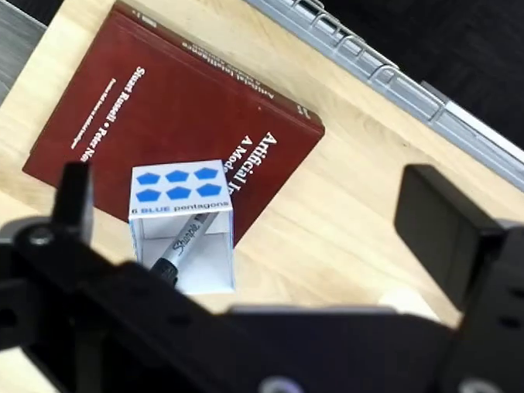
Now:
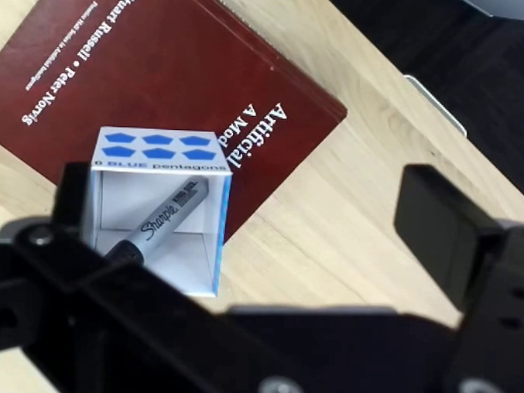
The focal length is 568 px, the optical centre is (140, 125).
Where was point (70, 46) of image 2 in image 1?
[100, 113]
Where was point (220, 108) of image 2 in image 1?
[223, 141]
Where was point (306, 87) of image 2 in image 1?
[288, 117]
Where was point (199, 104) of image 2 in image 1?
[206, 141]
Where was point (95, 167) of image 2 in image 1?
[132, 215]
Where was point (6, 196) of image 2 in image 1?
hidden
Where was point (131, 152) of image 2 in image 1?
[157, 194]
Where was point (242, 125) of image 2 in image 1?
[242, 152]
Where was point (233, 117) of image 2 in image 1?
[234, 147]
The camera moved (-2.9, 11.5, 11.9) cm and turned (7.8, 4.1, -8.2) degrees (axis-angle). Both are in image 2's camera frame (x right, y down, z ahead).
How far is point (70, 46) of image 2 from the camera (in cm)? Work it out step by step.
Same point in image 1: (100, 113)
Lens distortion: small
Corrected for the turn = (100, 113) rotated by (-7.8, -4.1, 8.2) degrees = (55, 182)
Parallax in y = 182 - 46 = 136 px
Pixels from centre = 182 - 125 = 57 px
Depth = (focal length * move down - pixels from centre * move ahead) / parallax = (568 * 11.5 - 57 * 11.9) / 136 = (6532 - 678.3) / 136 = 5853.7 / 136 = 43.0 cm
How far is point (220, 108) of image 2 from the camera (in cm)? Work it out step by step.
Same point in image 1: (223, 141)
Lens distortion: small
Corrected for the turn = (223, 141) rotated by (-7.8, -4.1, 8.2) degrees = (174, 227)
Parallax in y = 227 - 108 = 119 px
Pixels from centre = 227 - 125 = 102 px
Depth = (focal length * move down - pixels from centre * move ahead) / parallax = (568 * 11.5 - 102 * 11.9) / 119 = (6532 - 1213.8) / 119 = 5318.2 / 119 = 44.7 cm
